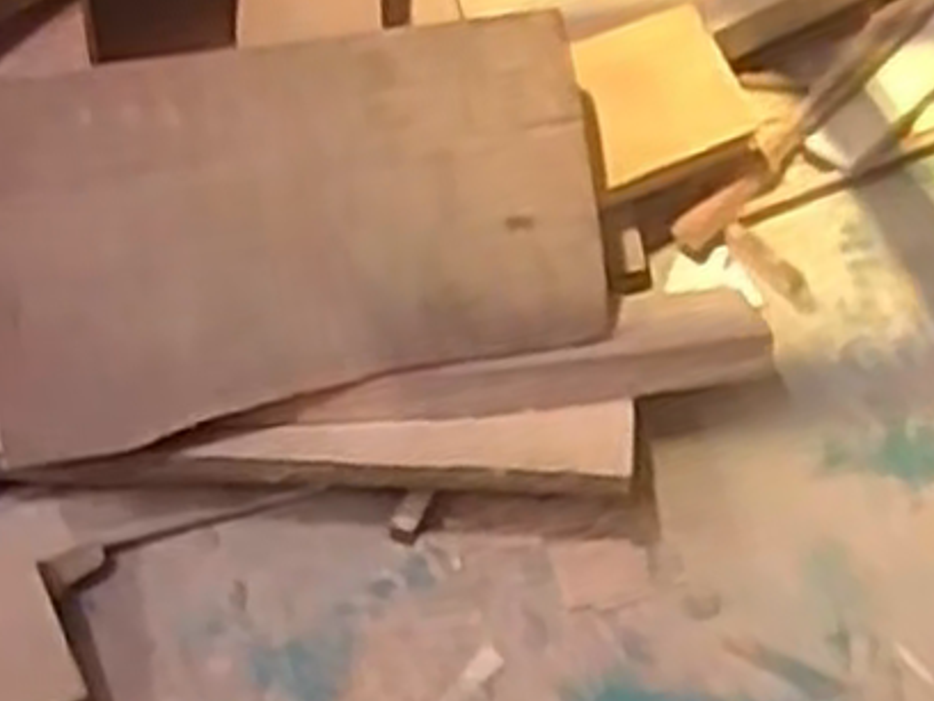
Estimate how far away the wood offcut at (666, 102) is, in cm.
134.9
